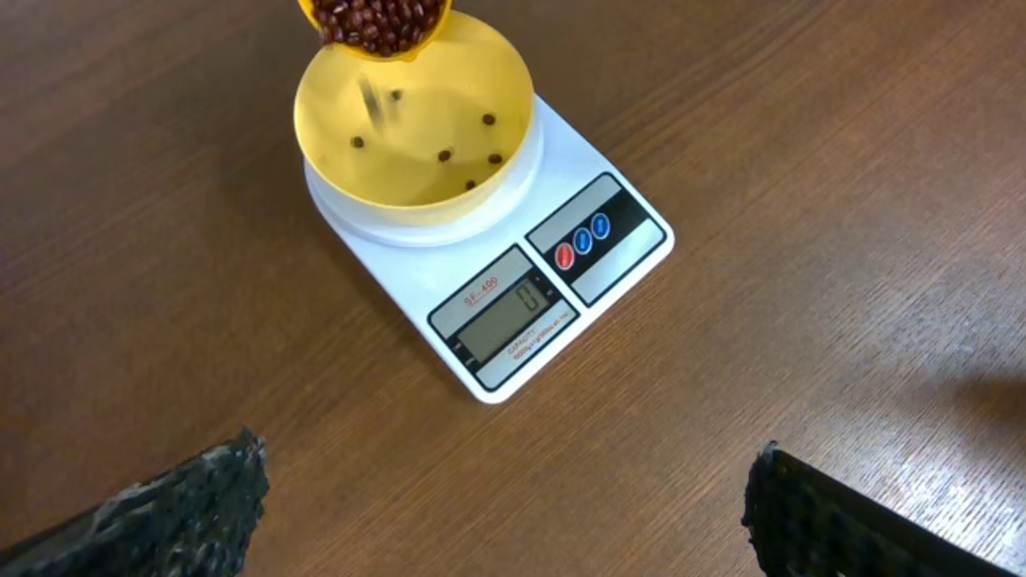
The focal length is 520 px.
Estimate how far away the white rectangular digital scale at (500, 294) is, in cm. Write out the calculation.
Actual size ≈ 15.1 cm
Edges: (391, 296), (577, 133)
Size in pixels = √((577 − 391)² + (296 − 133)²) = 247 px
Distance from the camera = focal length × actual size ÷ size in pixels = 520 × 15.1 ÷ 247 = 31.8 cm
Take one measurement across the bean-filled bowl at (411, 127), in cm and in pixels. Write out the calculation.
Actual size ≈ 11.7 cm
Edges: (305, 156), (533, 94)
Size in pixels = √((533 − 305)² + (156 − 94)²) = 236 px
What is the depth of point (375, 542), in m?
0.27
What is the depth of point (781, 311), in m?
0.31
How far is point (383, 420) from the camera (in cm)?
29.1
